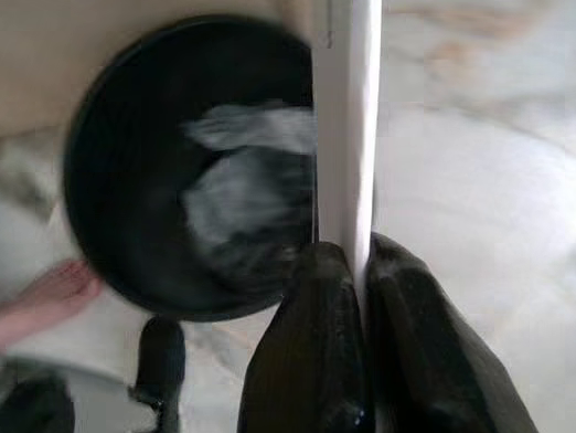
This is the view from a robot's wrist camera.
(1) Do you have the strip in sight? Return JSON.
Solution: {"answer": true}
